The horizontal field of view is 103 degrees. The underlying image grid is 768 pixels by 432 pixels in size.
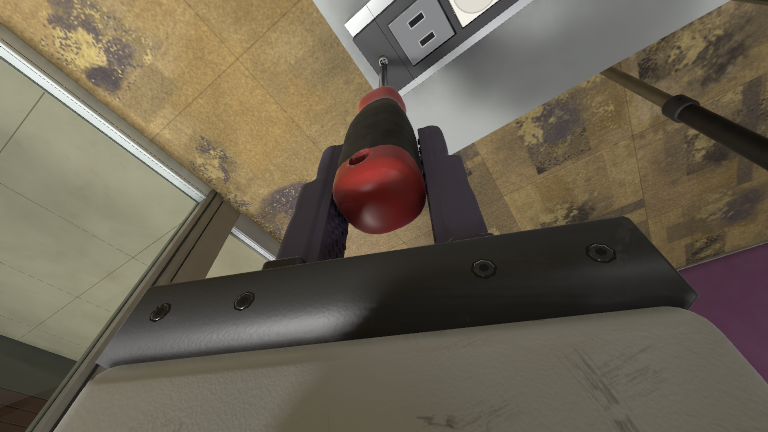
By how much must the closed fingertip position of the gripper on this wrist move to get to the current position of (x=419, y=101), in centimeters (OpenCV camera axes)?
(3.9, -9.7, 19.3)

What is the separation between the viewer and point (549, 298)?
2.05 inches

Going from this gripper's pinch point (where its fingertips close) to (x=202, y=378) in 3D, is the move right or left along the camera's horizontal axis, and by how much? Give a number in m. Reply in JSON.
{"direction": "left", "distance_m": 0.032}

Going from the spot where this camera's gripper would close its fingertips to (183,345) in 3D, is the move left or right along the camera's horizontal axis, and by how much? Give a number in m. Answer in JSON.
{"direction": "left", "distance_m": 0.040}

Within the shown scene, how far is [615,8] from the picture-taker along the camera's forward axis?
28.7 cm

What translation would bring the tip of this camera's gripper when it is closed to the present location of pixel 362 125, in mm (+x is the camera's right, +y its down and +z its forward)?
(-9, -8, -20)

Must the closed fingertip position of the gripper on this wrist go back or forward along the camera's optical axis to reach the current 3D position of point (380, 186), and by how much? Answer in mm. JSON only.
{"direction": "back", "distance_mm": 50}

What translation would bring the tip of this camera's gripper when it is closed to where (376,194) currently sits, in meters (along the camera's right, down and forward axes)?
(-0.003, 0.023, -0.049)

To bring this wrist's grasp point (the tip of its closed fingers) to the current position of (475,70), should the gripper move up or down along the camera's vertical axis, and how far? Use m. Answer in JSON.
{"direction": "up", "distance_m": 0.121}

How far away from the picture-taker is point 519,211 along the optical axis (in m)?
1.39

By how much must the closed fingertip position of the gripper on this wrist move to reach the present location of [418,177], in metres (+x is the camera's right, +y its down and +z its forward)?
(0.012, 0.017, -0.044)

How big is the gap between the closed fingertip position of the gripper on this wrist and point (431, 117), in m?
0.23

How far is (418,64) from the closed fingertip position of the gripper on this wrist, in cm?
16.3

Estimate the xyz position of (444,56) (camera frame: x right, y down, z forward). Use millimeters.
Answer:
(52, -138, 268)

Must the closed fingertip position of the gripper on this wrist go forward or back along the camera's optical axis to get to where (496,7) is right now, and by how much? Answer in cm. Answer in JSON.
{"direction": "forward", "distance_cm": 9.5}

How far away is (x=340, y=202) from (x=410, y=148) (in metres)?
0.03

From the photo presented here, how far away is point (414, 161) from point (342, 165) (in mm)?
26

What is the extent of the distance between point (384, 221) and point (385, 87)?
0.10 m

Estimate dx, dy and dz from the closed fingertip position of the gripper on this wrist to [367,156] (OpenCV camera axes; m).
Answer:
(-0.006, 0.008, -0.038)

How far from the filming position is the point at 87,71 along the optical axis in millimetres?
1010
